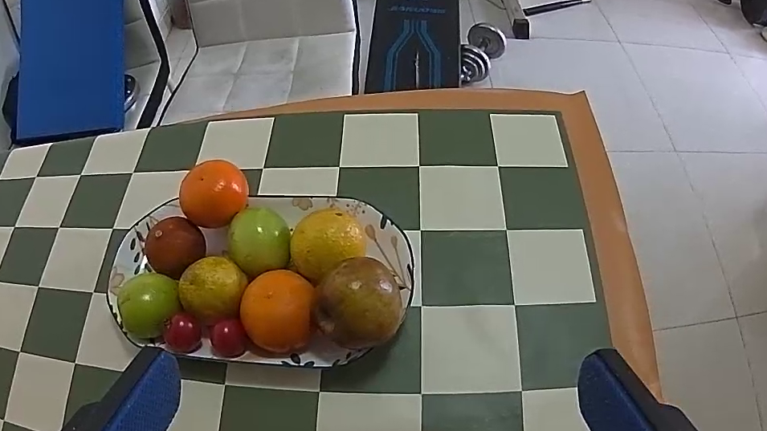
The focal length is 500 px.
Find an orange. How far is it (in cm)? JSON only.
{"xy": [213, 189], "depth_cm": 40.7}
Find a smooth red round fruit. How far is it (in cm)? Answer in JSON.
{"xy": [181, 334], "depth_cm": 36.4}
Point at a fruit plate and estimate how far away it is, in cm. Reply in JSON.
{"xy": [387, 240], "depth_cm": 42.9}
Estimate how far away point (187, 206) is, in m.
0.41
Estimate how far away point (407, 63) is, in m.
1.51
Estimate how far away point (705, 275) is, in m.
1.18
